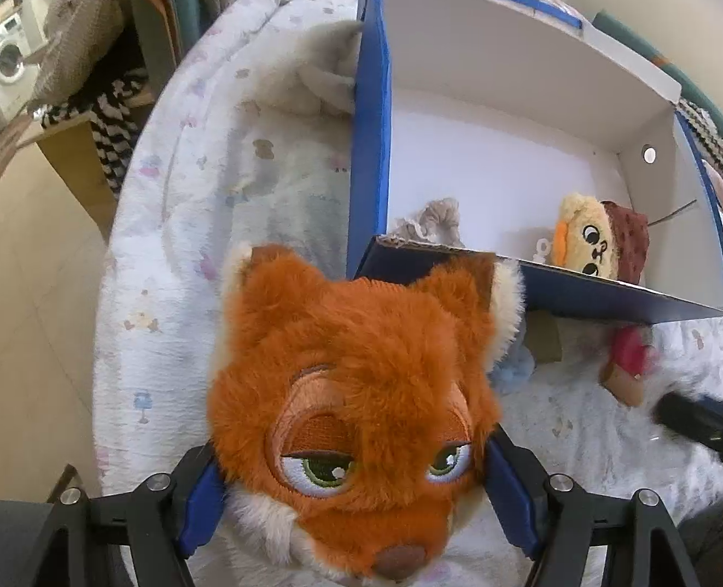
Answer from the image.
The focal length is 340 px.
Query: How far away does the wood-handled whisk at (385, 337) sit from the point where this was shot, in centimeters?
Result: I'd need a view that shows the wood-handled whisk, and this one doesn't.
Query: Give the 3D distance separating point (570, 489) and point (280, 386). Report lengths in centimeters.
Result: Point (280, 386) lies at a distance from point (570, 489) of about 8.0cm.
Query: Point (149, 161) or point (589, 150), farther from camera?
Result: In this photo, of point (149, 161) and point (589, 150), the more distant one is point (589, 150).
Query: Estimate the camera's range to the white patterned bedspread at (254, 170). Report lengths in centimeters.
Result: In this image, the depth of the white patterned bedspread at (254, 170) is roughly 26.3cm.
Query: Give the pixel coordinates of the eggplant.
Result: I don't see the eggplant anywhere in the frame.
